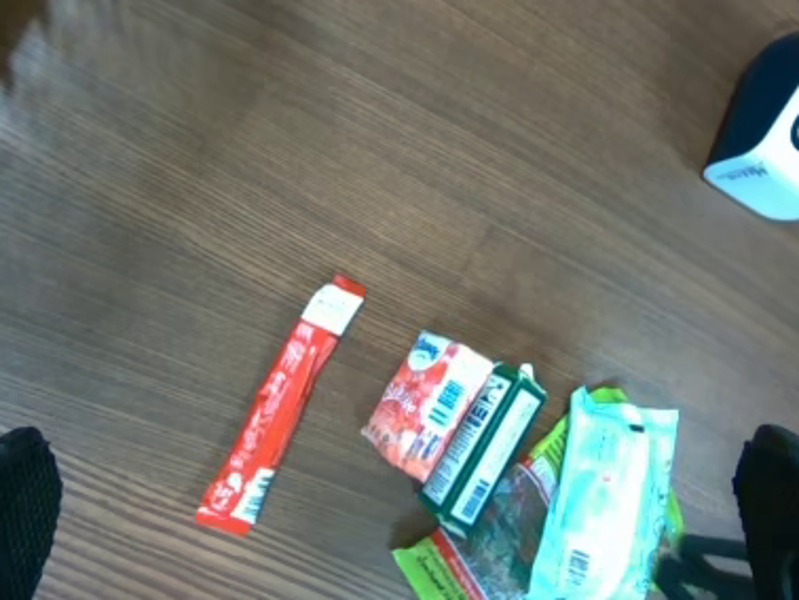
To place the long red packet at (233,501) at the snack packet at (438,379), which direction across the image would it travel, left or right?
right
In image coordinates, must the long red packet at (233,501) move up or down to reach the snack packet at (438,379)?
up
